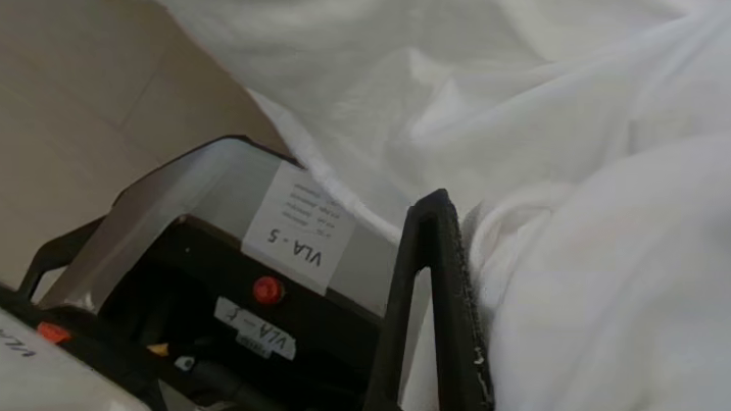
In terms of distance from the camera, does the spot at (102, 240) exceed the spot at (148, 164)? no
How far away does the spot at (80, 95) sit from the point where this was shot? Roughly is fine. 106 cm
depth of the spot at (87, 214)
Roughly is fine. 104 cm
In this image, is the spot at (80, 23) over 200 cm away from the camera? no
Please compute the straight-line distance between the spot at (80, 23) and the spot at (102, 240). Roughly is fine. 45 cm
